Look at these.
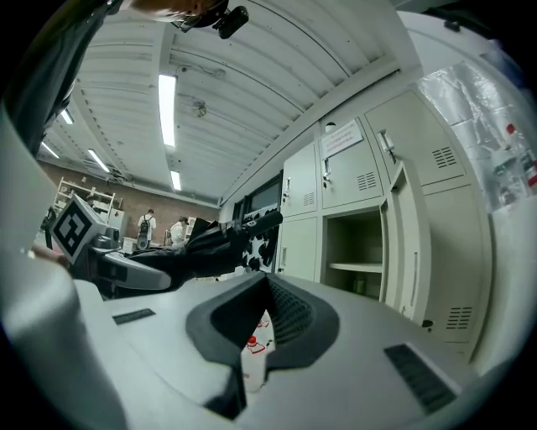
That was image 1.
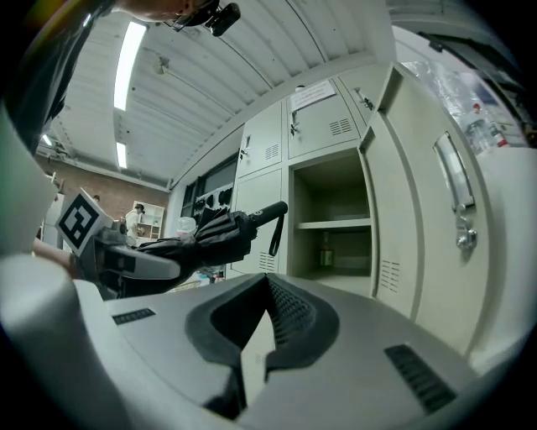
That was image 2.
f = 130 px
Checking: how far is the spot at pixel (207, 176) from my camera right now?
288.2 centimeters
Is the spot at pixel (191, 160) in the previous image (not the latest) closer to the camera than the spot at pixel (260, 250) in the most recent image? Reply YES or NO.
NO
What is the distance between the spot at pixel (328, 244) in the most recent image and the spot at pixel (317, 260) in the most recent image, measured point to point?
10.6 centimeters
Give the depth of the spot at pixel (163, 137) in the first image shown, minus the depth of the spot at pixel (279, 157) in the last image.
87.0 centimeters
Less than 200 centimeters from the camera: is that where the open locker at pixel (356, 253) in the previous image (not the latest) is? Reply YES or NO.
YES
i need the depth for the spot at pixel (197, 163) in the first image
259.6 centimeters
